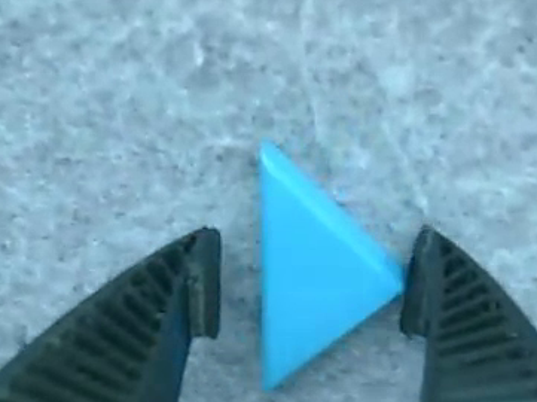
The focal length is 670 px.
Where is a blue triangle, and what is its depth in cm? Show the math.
Location: (307, 273)
Endpoints: (262, 265), (400, 263)
Span in the image = √((400 - 262)² + (265 - 263)²) = 138 px
Real span ≈ 2.4 cm
Depth = focal length × real span / span in the image = 670 × 2.4 / 138 = 11.7 cm
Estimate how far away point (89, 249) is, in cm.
12.9
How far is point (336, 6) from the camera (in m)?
0.11
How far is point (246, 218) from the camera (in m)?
0.12
